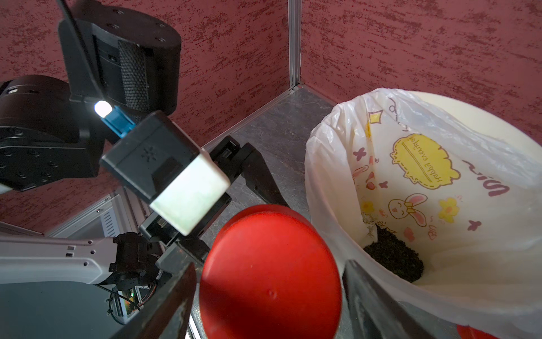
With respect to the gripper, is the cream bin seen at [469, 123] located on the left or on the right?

Right for the cream bin seen at [469, 123].

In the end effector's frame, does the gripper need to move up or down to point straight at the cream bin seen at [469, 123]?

Go up.

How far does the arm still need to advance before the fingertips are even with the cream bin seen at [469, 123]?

Roughly 190 mm.

